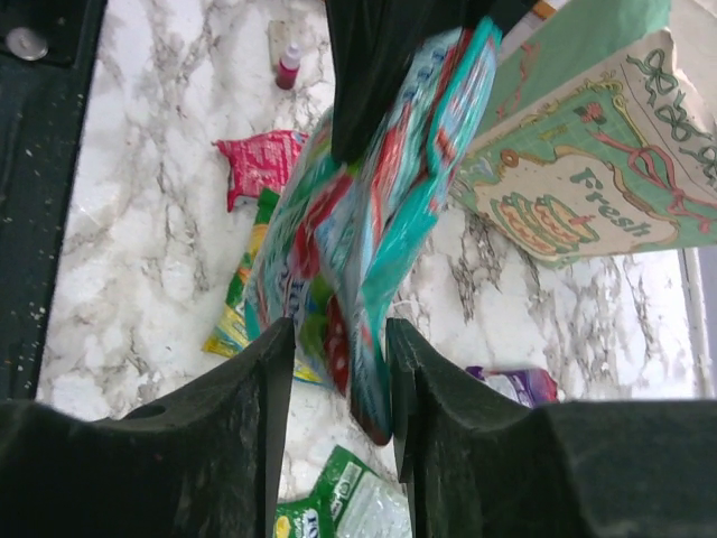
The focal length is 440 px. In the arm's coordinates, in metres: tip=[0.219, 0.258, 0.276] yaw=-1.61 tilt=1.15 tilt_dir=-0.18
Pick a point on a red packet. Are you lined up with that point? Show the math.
Red packet: pixel (262, 159)
Going straight down, the gripper lands at: (340, 325)
Gap right in the image ≈ -0.007 m
Gap up in the image ≈ 0.181 m
Image right, in the arm's axes = (cos(yaw), sin(yaw)) = (cos(-1.61), sin(-1.61)) = (-0.039, -0.999)
Image up, in the arm's axes = (-sin(yaw), cos(yaw)) = (0.999, -0.039)
Move = gap right × image right + gap up × image up = -0.007 × (-0.039, -0.999) + 0.181 × (0.999, -0.039) = (0.181, 0.000) m
Goal = tip + move = (0.219, 0.258) + (0.181, 0.000) = (0.400, 0.258) m
Length of the move = √(0.181² + 0.000²) = 0.181 m
Lined up (within 0.02 m)? 0.181 ≥ 0.02, so no
